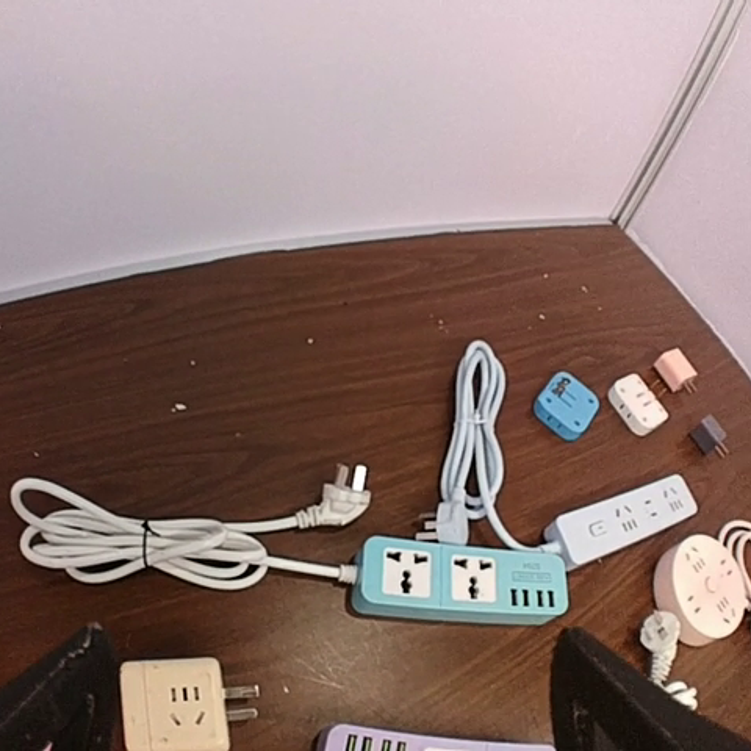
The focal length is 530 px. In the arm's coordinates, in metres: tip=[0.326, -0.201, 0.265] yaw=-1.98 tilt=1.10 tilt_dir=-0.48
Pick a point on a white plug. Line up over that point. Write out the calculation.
White plug: pixel (448, 524)
Spot straight below the gripper: (271, 719)
Error right in the picture ~ 0.116 m
Error up in the picture ~ 0.134 m
Picture right, in the arm's axes = (cos(yaw), sin(yaw)) = (cos(-1.98), sin(-1.98)) = (-0.398, -0.917)
Picture up, in the arm's axes = (-sin(yaw), cos(yaw)) = (0.917, -0.398)
Move = error right * picture right + error up * picture up = 0.116 * (-0.398, -0.917) + 0.134 * (0.917, -0.398) = (0.077, -0.160) m
Goal = tip + move = (0.326, -0.201) + (0.077, -0.160) = (0.403, -0.361) m
Length of the move = sqrt(0.077**2 + (-0.160)**2) = 0.178 m
Lined up before moving (within 0.02 m)? 0.178 >= 0.02, so no
